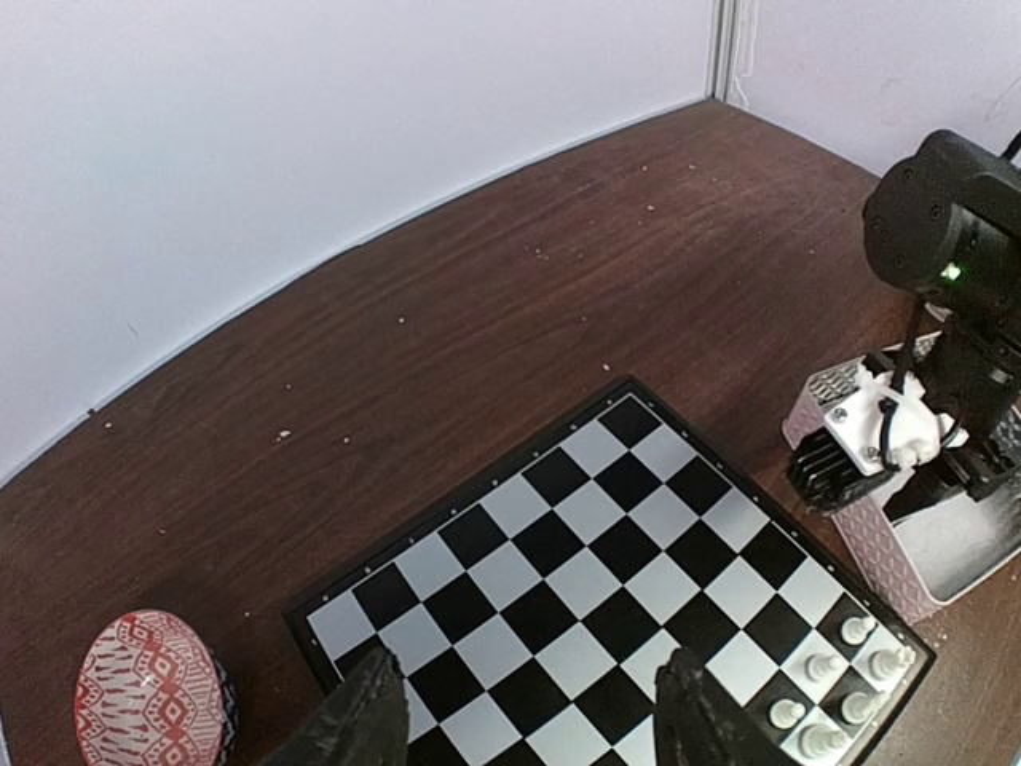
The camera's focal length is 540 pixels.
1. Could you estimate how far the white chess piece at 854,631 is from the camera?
24.6 cm
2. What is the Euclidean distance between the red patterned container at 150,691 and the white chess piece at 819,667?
40.4 cm
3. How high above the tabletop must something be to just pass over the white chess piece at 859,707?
1.7 cm
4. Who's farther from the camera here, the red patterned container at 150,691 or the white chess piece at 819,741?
the red patterned container
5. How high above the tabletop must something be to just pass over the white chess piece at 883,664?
2.0 cm
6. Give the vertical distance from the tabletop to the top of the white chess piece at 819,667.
1.7 cm
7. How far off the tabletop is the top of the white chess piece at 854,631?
1.9 cm
